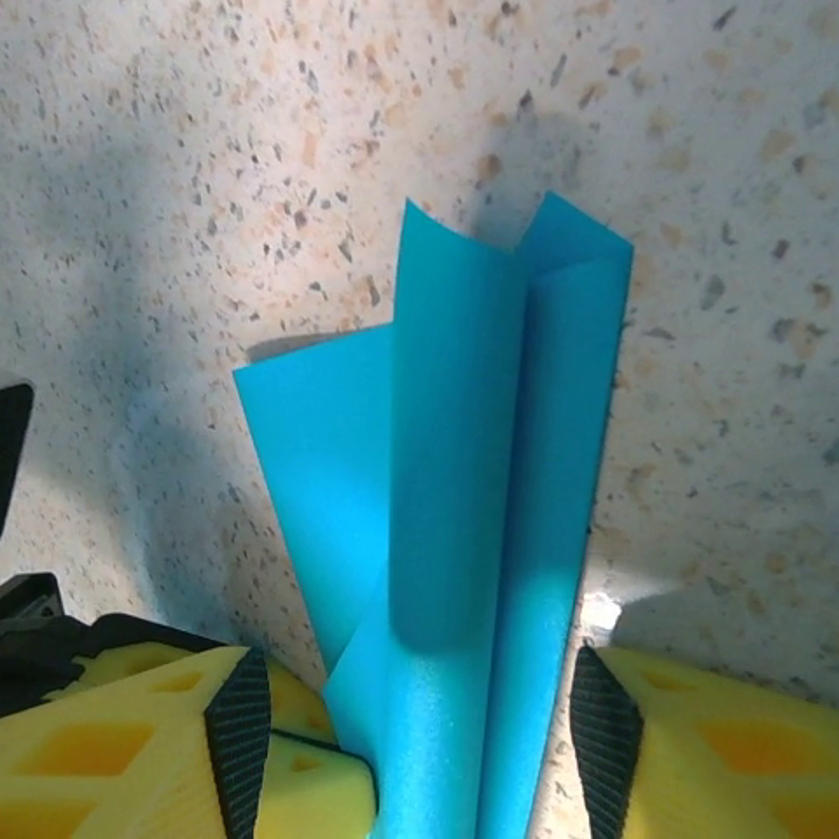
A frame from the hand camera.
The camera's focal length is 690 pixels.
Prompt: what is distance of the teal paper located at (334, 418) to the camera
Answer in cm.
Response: about 12.1cm

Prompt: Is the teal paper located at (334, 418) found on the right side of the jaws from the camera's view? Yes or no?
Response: no

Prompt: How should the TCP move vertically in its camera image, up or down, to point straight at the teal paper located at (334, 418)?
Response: up

